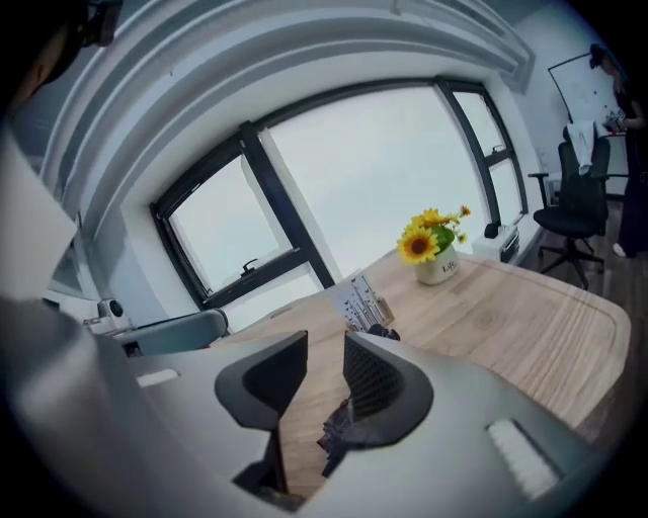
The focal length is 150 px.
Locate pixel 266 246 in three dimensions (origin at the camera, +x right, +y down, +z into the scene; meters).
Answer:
(-0.395, -0.068, 0.975)

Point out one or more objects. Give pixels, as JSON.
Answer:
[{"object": "umbrella", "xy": [338, 425]}]

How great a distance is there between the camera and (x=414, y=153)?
89.4 centimetres

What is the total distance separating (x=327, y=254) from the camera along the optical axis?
3.229ft

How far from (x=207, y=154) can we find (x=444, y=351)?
1409mm

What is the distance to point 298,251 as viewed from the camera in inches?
35.05

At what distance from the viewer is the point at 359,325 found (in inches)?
12.42

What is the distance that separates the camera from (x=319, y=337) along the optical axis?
1.308 ft

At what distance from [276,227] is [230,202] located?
36.6 centimetres

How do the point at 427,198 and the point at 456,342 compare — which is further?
the point at 427,198

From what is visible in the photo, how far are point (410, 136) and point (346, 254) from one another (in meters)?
1.009

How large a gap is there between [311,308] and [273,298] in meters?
0.523

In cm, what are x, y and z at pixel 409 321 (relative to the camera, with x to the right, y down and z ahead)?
(18.5, 14.4, 30.0)

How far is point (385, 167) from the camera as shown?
2.994 ft

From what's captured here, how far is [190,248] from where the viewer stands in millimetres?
929

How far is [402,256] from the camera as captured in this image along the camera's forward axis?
33.9 centimetres

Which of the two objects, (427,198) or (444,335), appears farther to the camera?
(427,198)

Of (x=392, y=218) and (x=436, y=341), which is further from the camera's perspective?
(x=392, y=218)
